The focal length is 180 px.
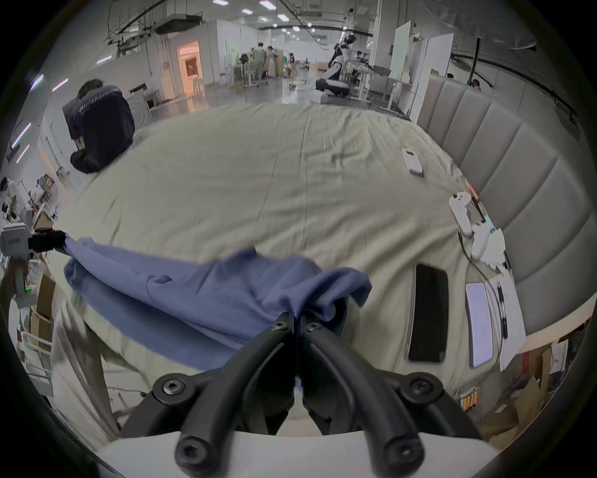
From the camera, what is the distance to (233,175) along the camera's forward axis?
0.371 m

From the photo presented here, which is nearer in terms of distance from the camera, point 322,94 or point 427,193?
point 427,193

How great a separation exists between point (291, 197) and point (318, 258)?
0.139 metres

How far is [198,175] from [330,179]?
32.1 cm

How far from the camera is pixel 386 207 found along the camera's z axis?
32.8 centimetres

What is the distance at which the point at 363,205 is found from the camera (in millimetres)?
328

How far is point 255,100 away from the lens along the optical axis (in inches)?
104.62

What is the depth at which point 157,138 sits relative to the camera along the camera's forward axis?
1.925 feet

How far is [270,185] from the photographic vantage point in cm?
35.3

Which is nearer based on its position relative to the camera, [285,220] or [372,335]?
[372,335]

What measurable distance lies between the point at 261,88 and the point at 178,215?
16.779ft

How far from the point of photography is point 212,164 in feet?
1.314

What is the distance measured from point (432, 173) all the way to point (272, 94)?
4.026 m

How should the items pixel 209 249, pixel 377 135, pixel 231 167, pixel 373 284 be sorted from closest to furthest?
pixel 373 284, pixel 209 249, pixel 231 167, pixel 377 135

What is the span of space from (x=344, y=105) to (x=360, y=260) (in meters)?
3.312

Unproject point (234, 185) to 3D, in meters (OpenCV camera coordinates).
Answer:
(-0.138, -0.116, 0.351)

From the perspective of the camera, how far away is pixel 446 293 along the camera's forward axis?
22.2cm

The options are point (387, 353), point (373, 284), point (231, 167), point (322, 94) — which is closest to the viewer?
point (387, 353)

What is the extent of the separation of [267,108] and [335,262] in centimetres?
83.4

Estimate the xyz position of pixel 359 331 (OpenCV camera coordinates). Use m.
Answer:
(0.080, 0.121, 0.202)

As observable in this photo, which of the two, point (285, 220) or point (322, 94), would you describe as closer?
point (285, 220)

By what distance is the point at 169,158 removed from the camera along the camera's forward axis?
43.9 centimetres

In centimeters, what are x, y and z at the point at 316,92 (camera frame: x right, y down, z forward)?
(29.9, -254.4, 236.5)
